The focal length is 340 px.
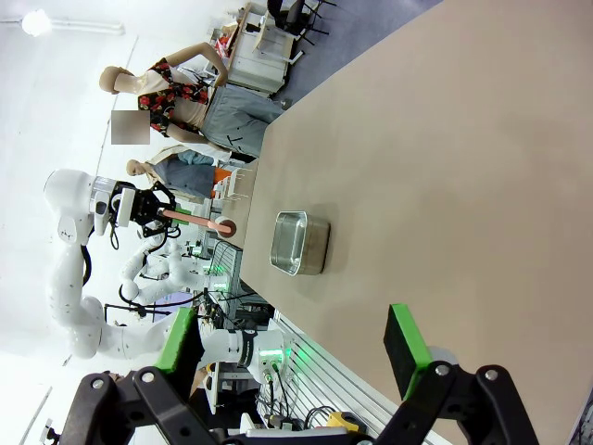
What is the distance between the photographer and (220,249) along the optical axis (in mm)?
2767

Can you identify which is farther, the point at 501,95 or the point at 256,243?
the point at 256,243

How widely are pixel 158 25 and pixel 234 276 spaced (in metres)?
3.778

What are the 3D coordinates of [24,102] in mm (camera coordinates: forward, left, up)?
(3373, 3883, 1795)

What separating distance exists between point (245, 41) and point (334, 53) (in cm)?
136.5

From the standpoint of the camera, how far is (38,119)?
139.01 inches

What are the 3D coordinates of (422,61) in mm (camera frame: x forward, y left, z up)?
(450, -194, 258)

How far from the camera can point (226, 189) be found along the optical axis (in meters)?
2.689

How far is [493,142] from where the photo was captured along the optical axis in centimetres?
32.2

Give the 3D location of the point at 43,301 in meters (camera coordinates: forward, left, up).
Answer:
(3.958, 3.853, -1.104)

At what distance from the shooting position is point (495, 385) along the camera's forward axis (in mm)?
82

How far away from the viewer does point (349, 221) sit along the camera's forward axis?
58.8 cm

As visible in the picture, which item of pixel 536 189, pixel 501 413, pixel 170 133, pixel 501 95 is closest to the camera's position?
pixel 501 413

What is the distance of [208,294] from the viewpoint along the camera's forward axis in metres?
2.213

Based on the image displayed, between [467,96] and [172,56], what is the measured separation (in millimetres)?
1554

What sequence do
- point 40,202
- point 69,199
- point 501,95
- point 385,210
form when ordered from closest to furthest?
point 501,95 < point 385,210 < point 69,199 < point 40,202

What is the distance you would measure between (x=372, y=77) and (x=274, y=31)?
373.6 cm

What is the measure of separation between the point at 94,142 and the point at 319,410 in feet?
14.984

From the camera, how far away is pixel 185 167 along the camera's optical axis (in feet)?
9.579

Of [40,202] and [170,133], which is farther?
[40,202]

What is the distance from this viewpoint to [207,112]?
5.045 ft

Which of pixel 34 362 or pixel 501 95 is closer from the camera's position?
pixel 501 95

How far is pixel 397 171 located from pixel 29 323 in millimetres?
5702
